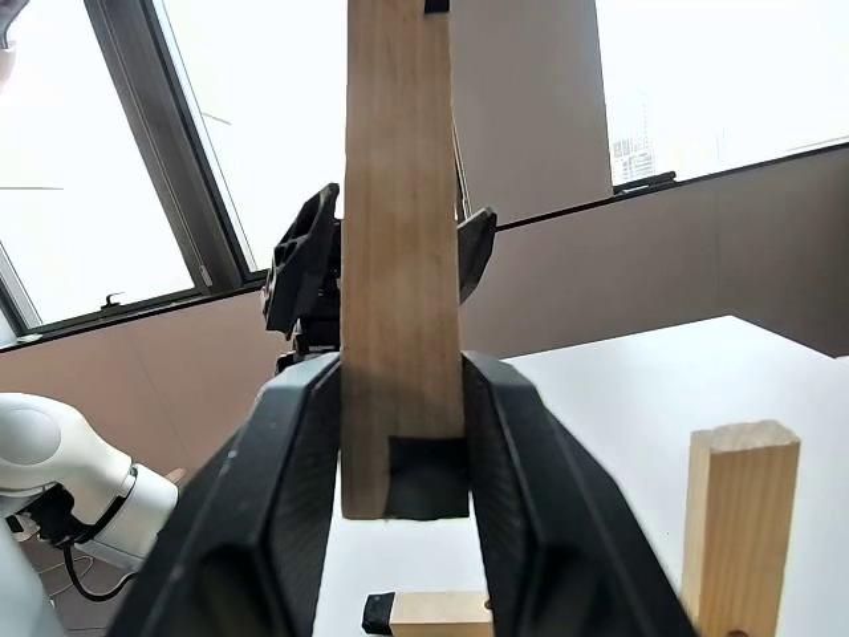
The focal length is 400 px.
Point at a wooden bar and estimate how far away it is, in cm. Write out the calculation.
Position in the image: (399, 199)
Edges: (344, 260), (458, 259)
Span in the image = sqrt((458 - 344)**2 + (260 - 259)**2) = 114 px
Physical span ~ 2.9 cm
Distance = focal length * physical span / span in the image = 400 * 2.9 / 114 = 10.2 cm
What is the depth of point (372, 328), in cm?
9.9
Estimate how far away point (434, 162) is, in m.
0.106
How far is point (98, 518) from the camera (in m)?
0.332
